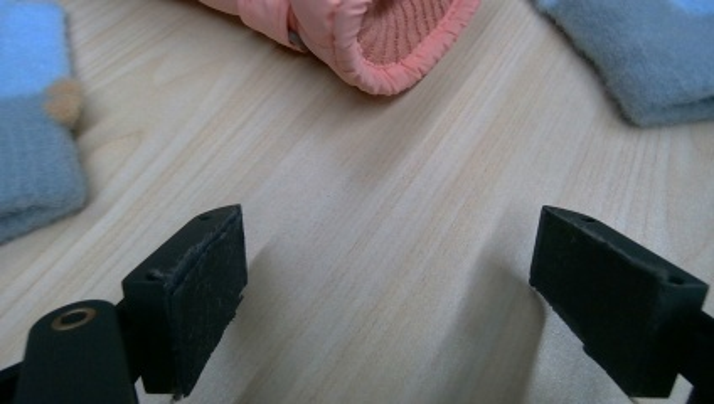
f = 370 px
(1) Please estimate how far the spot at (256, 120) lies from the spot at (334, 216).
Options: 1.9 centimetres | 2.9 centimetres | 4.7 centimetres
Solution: 4.7 centimetres
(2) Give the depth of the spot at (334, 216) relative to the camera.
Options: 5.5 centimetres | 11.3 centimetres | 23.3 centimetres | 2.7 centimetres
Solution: 11.3 centimetres
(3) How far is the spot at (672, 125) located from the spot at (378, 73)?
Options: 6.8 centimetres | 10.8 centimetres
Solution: 10.8 centimetres
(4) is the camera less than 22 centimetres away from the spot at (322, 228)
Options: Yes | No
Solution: Yes
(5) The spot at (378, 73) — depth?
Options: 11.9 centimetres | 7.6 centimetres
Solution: 11.9 centimetres
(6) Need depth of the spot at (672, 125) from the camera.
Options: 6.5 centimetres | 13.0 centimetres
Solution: 13.0 centimetres
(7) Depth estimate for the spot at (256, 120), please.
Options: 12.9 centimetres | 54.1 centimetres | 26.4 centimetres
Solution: 12.9 centimetres
